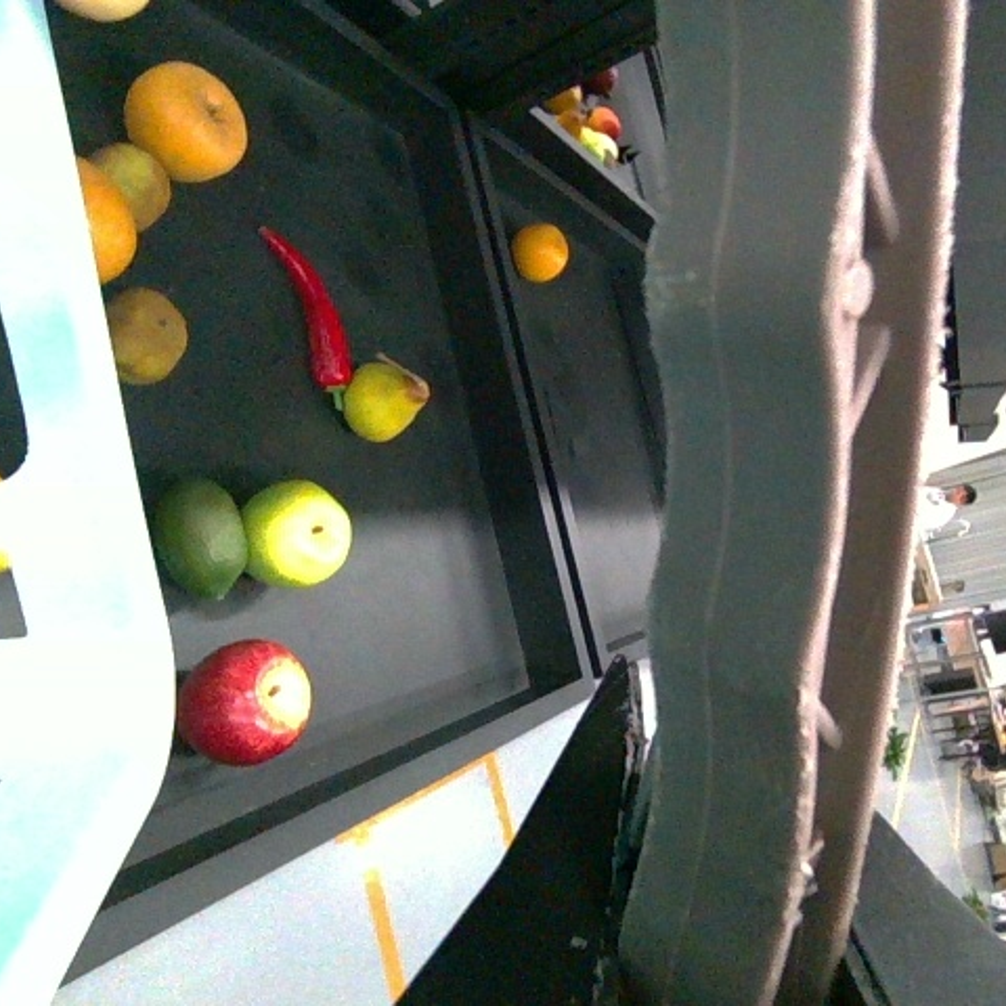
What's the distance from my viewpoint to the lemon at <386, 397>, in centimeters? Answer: Depth: 74.5 centimeters.
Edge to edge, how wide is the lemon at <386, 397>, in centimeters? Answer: My estimate is 6.2 centimeters.
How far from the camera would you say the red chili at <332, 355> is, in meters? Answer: 0.735 meters, roughly.
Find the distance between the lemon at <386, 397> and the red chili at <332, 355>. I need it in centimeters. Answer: Close to 5.9 centimeters.
